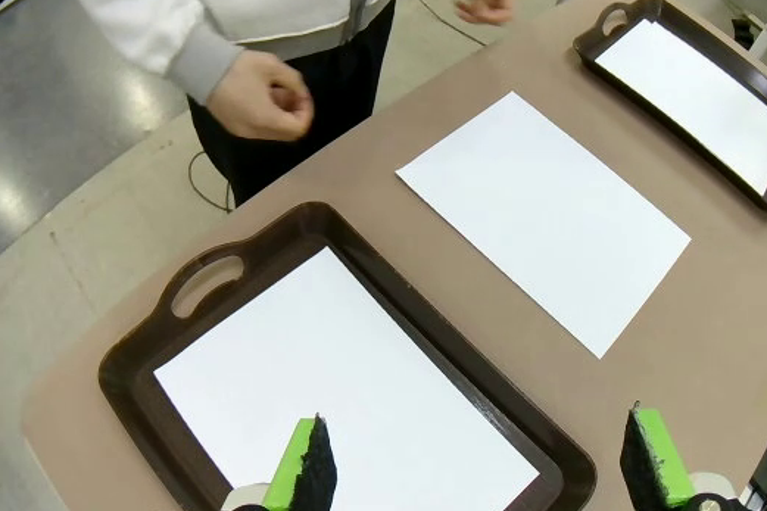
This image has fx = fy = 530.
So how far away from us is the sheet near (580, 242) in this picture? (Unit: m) 0.580 metres
